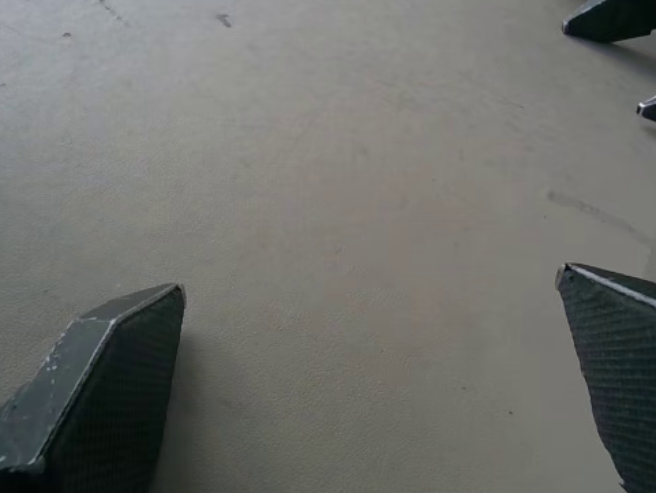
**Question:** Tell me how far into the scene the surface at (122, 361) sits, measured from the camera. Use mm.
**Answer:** Around 72 mm.

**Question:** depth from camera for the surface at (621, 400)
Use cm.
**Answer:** Around 8.0 cm.

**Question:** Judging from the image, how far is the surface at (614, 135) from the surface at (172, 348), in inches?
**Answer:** Around 7.8 in.

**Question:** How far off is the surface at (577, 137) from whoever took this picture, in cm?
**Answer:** Around 20.7 cm.

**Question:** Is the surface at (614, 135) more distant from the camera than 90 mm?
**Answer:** Yes.

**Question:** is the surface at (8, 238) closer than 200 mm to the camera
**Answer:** Yes.

